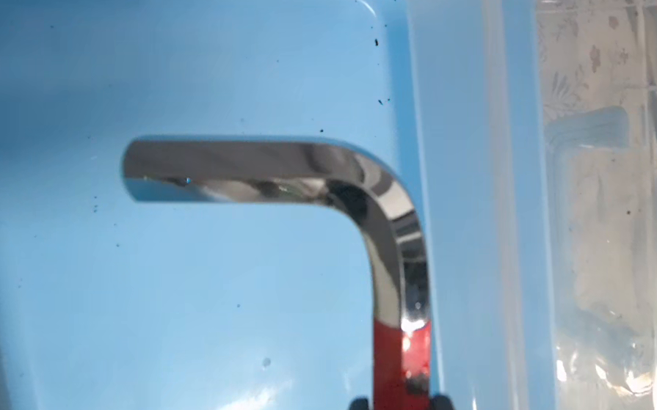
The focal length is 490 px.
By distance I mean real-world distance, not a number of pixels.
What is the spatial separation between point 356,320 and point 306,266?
3.4 cm

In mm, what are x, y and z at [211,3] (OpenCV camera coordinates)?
(-38, -63, 163)

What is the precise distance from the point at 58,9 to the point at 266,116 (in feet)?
0.219

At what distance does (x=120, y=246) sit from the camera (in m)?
0.159

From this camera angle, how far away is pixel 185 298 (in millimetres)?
171

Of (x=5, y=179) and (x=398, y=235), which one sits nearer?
(x=398, y=235)

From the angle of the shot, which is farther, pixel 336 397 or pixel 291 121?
pixel 336 397

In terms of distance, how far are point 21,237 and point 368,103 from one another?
122mm

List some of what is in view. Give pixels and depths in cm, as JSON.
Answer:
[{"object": "red-sleeved hex key", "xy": [400, 365], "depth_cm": 8.8}]

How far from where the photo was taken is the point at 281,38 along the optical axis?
7.03 inches

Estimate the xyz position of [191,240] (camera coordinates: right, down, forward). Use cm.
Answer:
(-4.3, 1.0, 17.0)

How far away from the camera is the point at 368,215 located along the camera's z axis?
84 millimetres

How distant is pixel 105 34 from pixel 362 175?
0.341 feet

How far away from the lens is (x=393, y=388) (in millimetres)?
89

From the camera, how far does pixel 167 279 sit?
16.7 cm

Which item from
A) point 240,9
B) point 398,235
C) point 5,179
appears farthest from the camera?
point 240,9

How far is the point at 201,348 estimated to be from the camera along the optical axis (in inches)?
6.93

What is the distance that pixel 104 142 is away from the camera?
15.2cm
